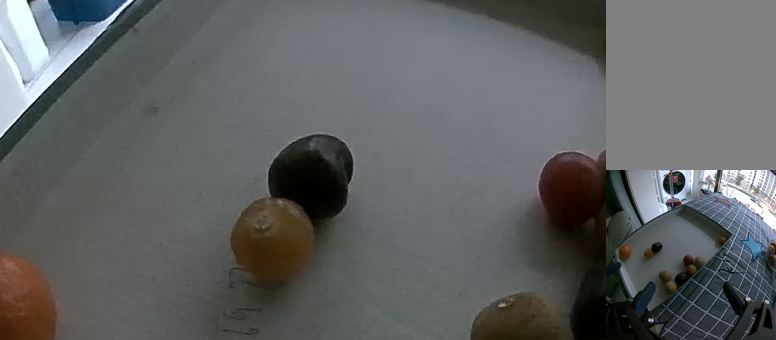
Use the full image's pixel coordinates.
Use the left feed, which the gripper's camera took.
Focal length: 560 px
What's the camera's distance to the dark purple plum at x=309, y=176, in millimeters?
161 millimeters

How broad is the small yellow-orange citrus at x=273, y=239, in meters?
0.023 meters

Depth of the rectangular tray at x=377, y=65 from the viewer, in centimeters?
21.9 centimeters

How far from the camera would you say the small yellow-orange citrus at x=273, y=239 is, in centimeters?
15.0 centimeters

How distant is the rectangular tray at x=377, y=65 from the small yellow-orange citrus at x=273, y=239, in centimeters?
10.9 centimeters

